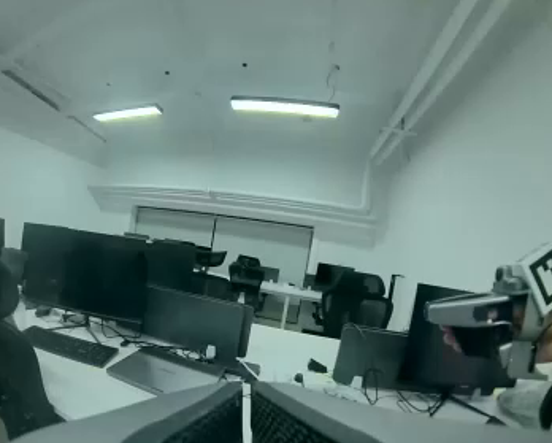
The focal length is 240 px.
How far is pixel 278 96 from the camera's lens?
3270 mm

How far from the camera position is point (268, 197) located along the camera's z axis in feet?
12.456

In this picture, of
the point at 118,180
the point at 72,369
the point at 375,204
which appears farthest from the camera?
the point at 118,180

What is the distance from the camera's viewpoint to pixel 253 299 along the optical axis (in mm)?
3246

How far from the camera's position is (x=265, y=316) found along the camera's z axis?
375.4 cm

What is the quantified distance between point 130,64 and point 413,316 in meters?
4.148

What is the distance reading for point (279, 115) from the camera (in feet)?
12.000

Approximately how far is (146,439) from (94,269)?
1085mm

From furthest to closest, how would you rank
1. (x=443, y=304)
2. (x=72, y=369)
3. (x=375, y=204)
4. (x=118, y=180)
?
(x=118, y=180) > (x=375, y=204) > (x=72, y=369) > (x=443, y=304)

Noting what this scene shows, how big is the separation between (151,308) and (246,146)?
11.790 feet

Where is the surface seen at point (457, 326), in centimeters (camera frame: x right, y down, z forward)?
(24.0, 12.5, 25.6)

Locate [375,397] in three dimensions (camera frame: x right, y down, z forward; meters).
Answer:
(0.408, 0.661, 0.749)

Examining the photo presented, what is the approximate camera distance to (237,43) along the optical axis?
251.1 cm

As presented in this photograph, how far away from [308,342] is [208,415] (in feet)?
4.751

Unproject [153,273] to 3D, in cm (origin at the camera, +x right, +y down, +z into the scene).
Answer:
(-68.1, 27.9, 118.7)

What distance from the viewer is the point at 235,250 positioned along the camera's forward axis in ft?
14.299

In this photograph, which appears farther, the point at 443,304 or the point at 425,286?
the point at 425,286

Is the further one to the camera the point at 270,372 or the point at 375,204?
the point at 375,204

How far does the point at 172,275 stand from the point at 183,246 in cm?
16.8

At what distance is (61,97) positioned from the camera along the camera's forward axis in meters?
3.260

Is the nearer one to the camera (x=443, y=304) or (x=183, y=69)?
(x=443, y=304)

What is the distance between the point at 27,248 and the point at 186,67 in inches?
121.64

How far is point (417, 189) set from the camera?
272.3 cm
